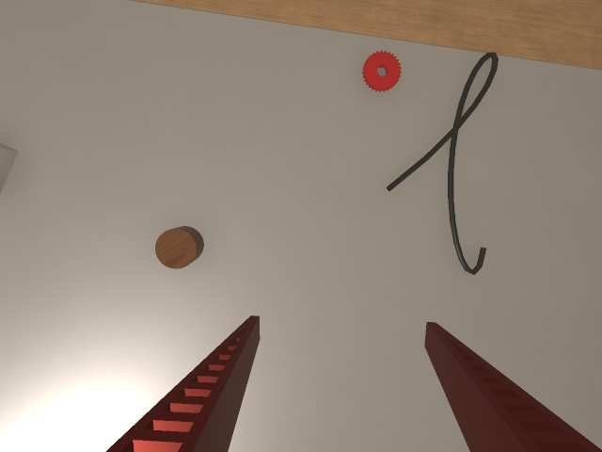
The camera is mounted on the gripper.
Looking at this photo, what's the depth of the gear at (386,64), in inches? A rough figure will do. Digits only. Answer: 17
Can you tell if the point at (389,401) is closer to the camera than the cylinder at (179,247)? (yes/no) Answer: no
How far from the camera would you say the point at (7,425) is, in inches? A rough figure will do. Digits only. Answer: 17
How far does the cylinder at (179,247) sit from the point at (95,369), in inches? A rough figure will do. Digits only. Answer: 8
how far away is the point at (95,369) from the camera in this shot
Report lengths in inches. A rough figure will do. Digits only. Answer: 17
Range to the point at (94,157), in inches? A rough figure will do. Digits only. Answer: 17
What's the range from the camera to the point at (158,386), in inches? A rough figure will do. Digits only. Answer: 18
